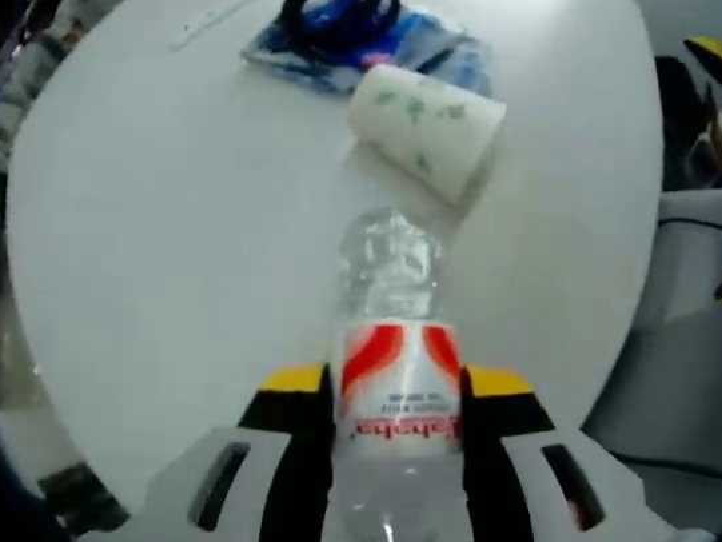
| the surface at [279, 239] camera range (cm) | 17.6 |
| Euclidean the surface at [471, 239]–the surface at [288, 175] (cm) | 13.1 |
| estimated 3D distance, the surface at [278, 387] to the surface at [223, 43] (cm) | 32.0 |
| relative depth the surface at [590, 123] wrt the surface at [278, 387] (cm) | 10.1 |
